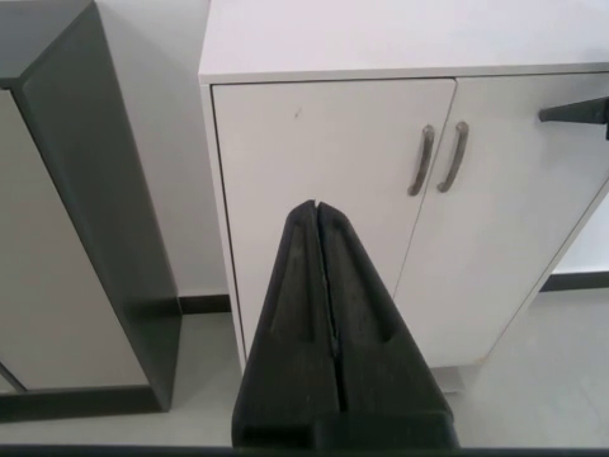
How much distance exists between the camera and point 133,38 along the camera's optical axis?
58.7 cm

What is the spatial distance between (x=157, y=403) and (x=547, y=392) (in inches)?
31.87

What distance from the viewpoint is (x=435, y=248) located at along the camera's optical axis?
0.557 metres

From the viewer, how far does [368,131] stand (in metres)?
0.424

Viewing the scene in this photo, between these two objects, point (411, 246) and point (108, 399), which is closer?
point (411, 246)

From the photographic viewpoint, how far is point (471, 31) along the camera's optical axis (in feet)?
1.484

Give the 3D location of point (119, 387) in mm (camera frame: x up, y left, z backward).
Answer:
(-292, 338, -733)

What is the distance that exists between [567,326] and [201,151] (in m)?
0.933

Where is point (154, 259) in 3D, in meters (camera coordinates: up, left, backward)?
(-0.060, 0.290, -0.781)

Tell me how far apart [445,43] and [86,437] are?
896 mm

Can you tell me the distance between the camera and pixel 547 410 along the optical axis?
0.871 meters

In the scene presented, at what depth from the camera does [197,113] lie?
67.0cm

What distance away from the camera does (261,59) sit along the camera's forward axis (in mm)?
396

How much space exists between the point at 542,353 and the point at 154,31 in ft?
3.329

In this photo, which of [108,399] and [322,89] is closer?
[322,89]

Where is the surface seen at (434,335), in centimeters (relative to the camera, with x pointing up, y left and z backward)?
(-18.4, -22.2, -71.6)

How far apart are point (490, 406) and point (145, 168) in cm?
83.9

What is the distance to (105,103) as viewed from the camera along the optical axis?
574 mm

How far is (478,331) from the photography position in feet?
2.383

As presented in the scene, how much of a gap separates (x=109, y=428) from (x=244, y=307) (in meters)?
0.448

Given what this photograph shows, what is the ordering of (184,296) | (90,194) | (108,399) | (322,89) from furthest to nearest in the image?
(184,296), (108,399), (90,194), (322,89)

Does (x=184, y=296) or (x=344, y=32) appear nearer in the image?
(x=344, y=32)

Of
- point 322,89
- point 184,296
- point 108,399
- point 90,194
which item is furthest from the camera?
point 184,296
